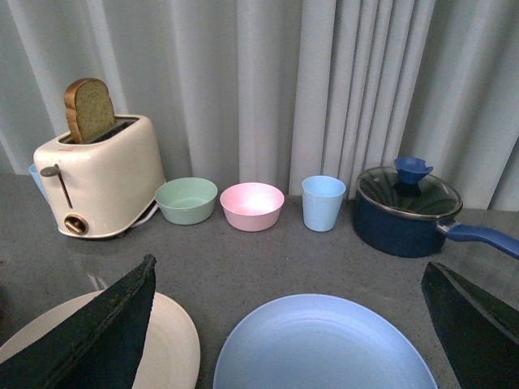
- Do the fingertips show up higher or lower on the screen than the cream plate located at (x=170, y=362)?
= Higher.
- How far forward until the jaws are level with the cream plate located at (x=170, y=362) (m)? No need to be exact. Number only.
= 0.14
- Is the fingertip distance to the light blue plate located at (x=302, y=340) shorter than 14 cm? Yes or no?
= No.
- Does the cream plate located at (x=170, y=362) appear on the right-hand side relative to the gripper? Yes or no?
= No.
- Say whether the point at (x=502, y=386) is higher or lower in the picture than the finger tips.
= Lower.
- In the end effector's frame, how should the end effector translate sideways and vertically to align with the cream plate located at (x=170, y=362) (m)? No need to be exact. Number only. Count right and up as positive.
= -0.11, -0.26
